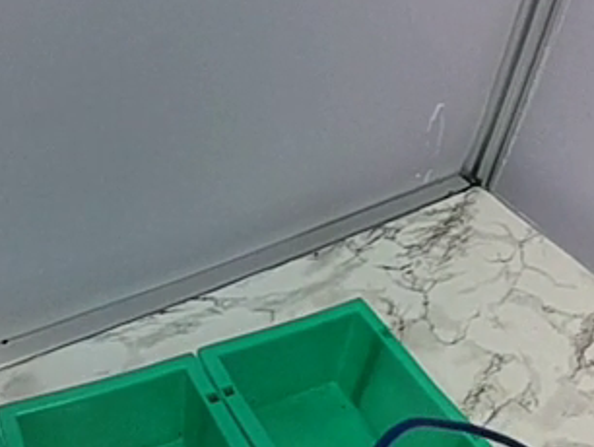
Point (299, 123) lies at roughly 52.6 cm from the camera.
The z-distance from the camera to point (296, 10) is 45.0 cm.
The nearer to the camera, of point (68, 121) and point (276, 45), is point (68, 121).
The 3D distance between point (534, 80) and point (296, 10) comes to 34.1 cm.
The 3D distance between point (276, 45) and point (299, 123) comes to 8.2 cm.
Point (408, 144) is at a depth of 64.3 cm.
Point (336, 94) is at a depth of 53.3 cm.
